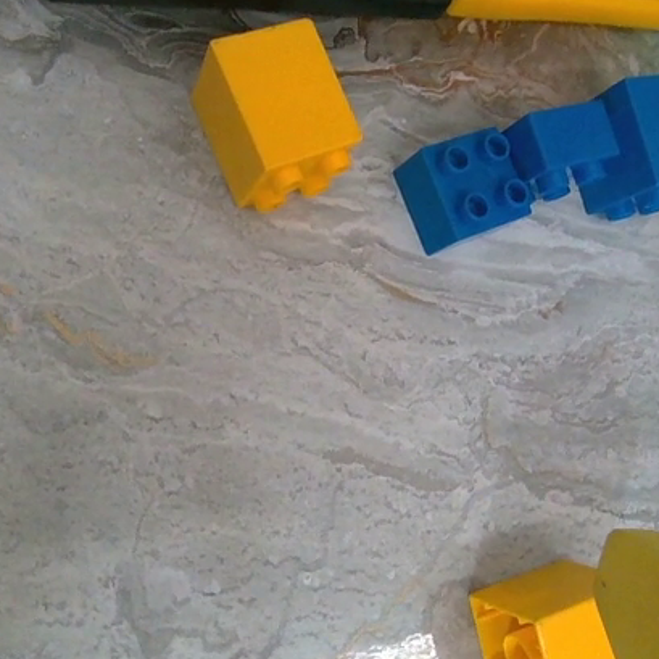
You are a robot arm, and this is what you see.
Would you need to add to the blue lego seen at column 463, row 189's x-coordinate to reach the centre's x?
no

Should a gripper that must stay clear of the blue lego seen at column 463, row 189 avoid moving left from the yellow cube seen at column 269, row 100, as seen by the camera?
no

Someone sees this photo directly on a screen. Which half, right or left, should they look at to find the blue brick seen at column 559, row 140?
right

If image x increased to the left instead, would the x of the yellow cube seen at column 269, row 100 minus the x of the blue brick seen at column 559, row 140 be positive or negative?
positive

